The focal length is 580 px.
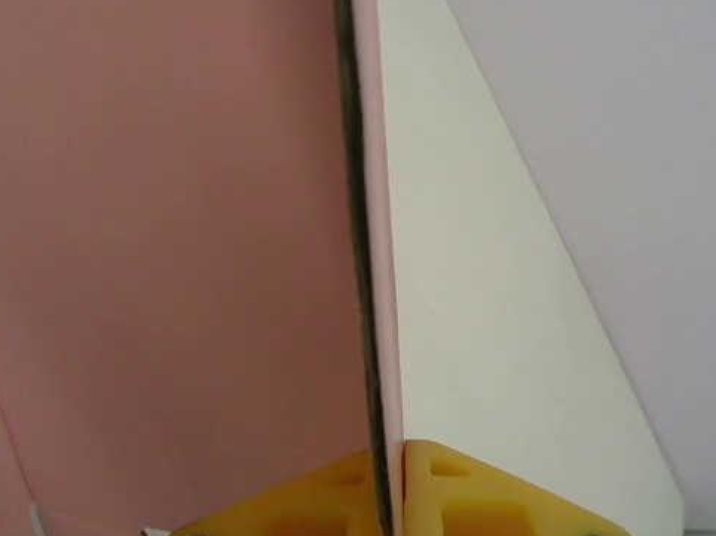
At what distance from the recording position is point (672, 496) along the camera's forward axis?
0.557 metres

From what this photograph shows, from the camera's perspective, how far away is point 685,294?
0.472 meters

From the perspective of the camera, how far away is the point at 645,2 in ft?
1.258

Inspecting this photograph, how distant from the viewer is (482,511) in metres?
0.071

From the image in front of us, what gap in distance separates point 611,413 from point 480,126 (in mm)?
274

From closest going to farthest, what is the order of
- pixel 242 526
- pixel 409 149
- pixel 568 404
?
pixel 242 526, pixel 409 149, pixel 568 404

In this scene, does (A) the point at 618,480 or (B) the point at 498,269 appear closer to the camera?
(B) the point at 498,269

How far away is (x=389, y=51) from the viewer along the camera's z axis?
37.8cm

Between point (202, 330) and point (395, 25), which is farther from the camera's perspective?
point (395, 25)

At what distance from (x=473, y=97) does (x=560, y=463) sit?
0.930ft

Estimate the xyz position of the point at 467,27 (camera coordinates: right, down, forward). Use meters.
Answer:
(0.089, -0.195, 0.461)

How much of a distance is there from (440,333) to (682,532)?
41.2 centimetres

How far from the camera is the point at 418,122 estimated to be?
1.249 ft

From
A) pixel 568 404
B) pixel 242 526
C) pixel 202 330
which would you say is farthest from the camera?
pixel 568 404

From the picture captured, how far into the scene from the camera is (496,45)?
0.456 meters

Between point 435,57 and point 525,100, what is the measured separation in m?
0.091

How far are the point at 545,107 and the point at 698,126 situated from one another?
11.4 centimetres

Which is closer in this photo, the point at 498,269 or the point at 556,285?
the point at 498,269

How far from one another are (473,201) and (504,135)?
102 mm

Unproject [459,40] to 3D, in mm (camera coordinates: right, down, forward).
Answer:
(83, -185, 463)

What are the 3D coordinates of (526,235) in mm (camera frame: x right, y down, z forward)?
(136, -26, 462)

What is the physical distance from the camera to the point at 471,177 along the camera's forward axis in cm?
41.6

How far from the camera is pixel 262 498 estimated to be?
7.5 centimetres
